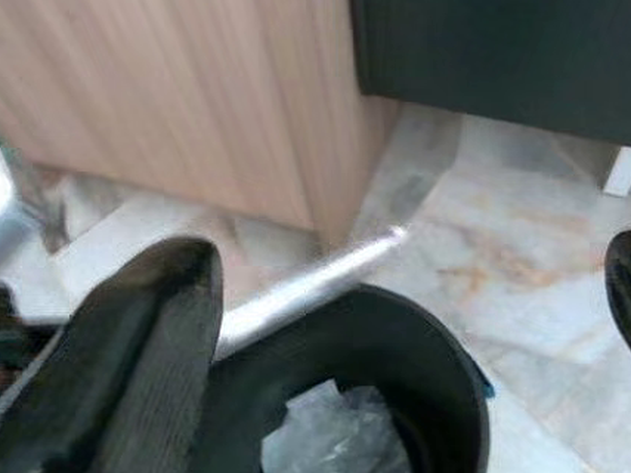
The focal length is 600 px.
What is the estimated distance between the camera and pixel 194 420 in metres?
0.09

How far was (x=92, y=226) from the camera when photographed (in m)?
1.03

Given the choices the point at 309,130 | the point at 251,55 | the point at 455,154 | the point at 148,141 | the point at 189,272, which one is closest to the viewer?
the point at 189,272

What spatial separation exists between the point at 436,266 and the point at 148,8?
535mm

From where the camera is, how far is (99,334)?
67 mm

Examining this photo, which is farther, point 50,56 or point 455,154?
point 455,154

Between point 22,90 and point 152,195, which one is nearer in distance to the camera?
point 22,90

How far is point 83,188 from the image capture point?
1079 mm

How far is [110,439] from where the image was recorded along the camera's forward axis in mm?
61

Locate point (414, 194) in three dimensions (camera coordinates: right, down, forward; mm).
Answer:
(161, -69, 961)

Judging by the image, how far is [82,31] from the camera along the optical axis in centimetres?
65.9

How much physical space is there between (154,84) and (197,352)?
2.146ft

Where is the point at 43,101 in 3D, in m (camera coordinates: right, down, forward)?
(-0.369, -0.184, 0.831)

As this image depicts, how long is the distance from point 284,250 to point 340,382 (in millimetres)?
259

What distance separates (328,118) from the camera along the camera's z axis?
73.7cm

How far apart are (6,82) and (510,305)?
765 mm

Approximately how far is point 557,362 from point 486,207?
263 mm

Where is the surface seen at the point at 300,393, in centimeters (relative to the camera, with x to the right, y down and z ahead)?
(-1.9, 20.1, 76.5)

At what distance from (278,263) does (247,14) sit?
471 millimetres

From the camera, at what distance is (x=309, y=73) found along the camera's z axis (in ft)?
2.12

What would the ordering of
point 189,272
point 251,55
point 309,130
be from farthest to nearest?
point 309,130, point 251,55, point 189,272

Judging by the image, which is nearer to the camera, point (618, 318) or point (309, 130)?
point (618, 318)

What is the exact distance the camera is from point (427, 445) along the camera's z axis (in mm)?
718
